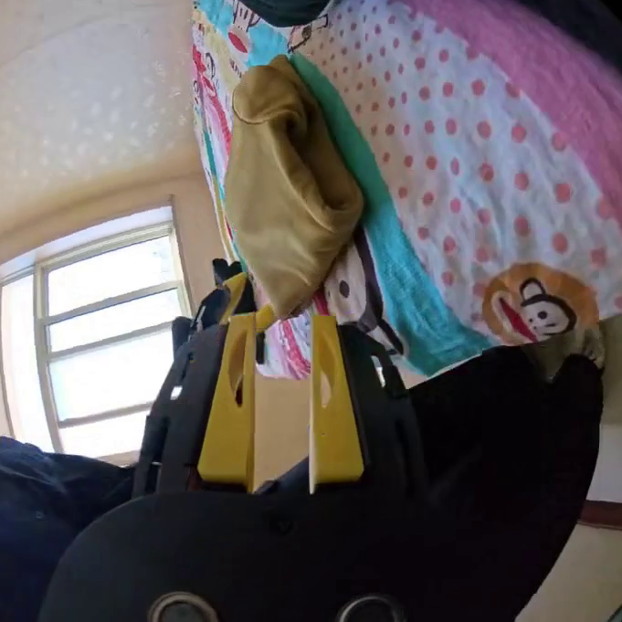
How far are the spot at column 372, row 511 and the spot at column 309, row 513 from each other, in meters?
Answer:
0.014 m
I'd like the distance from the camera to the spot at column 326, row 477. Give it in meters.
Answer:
0.058 m
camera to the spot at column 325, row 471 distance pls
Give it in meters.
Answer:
0.059 m
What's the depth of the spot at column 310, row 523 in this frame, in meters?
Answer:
0.042 m
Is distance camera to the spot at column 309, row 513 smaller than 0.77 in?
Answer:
no
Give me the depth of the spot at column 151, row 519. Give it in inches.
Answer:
1.4 in
